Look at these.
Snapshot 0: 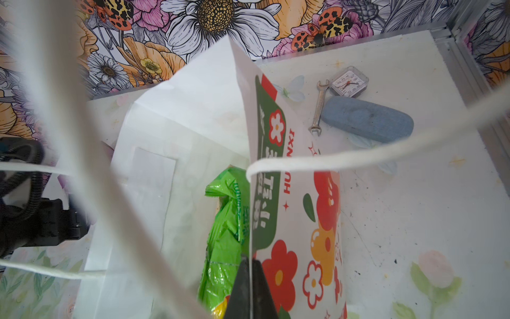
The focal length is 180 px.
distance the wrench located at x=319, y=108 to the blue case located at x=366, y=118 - 4.2in
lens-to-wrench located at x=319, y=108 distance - 16.3in
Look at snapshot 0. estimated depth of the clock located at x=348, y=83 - 15.4in
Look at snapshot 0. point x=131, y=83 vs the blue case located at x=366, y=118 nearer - the blue case located at x=366, y=118
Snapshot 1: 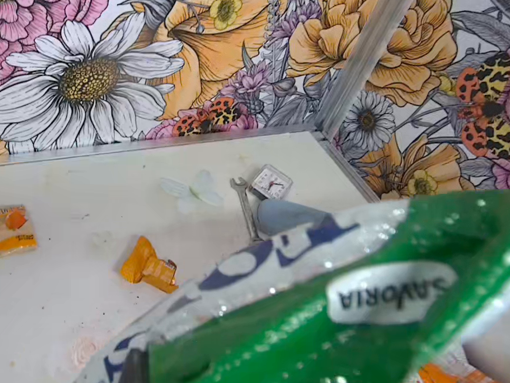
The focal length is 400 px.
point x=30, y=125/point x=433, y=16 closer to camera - point x=30, y=125
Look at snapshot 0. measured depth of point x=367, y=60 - 16.9in
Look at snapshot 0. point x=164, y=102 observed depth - 6.2in
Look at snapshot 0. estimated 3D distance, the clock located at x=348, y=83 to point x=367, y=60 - 4.1in
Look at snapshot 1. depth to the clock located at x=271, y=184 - 29.4in
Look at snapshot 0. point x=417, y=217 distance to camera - 11.6in
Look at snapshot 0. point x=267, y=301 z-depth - 2.5in
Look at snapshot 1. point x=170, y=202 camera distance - 26.3in
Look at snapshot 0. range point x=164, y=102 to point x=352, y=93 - 15.2in
